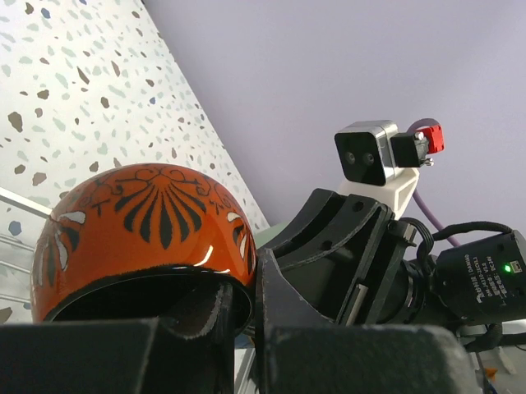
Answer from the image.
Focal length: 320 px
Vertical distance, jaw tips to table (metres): 0.31
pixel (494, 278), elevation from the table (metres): 0.40
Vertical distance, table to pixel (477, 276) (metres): 0.40
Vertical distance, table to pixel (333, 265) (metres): 0.32
